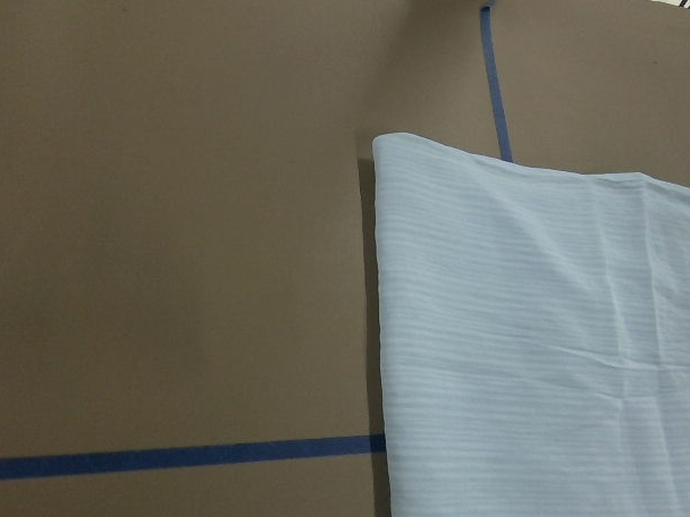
Now find how far the spot at pixel (633,10) is from the spot at pixel (291,363). (Unit: cm) 47.5
need distance the spot at pixel (59,181) to the spot at pixel (627,83)
(Unit: cm) 45.8
How far is the spot at pixel (681,364) away from the spot at pixel (407,9), in cm? 34.1
What's nearer the camera in this picture, the spot at pixel (633,10) or the spot at pixel (59,181)? spot at pixel (59,181)
The spot at pixel (627,83) vs the spot at pixel (491,372): is the first one nearer the camera? Answer yes or no. no
how much further back is the spot at pixel (681,364) compared to the spot at pixel (291,363)
(Unit: cm) 8.0
Give me the depth of the spot at pixel (407,9). (Unit: cm) 41.9
